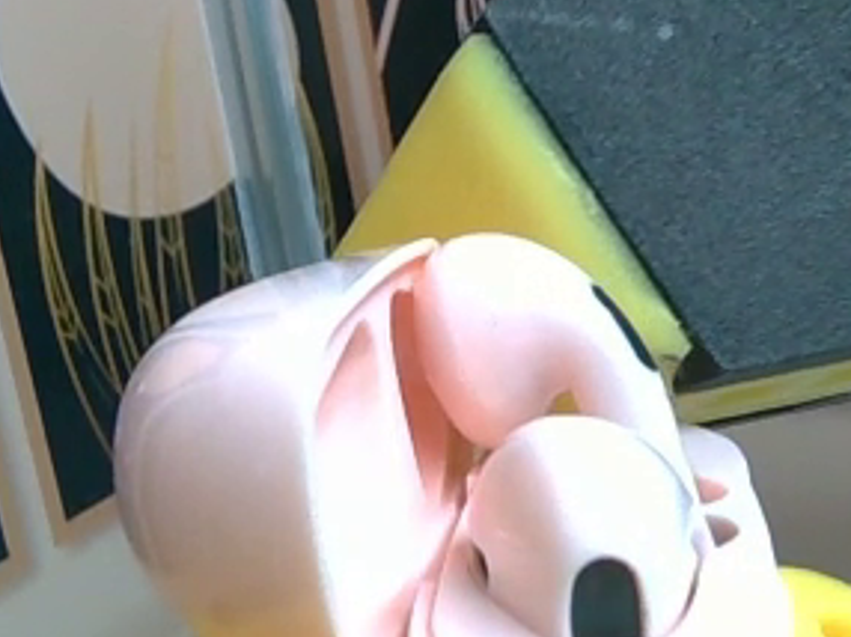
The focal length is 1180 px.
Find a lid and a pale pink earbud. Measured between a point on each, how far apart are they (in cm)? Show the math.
Lid: pixel (290, 456), depth: about 6.0 cm
Pale pink earbud: pixel (581, 516), depth: about 6.0 cm
Offset in the image plane: about 1.5 cm
Depth offset = 6.0 - 6.0 = 0.0 cm
Straight-line distance = sqrt(offset in the image plane^2 + depth offset^2) = sqrt(1.5^2 + 0.0^2) = 1.5 cm
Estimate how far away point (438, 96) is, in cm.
10.0
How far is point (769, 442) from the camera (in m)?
0.798
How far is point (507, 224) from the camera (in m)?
0.098
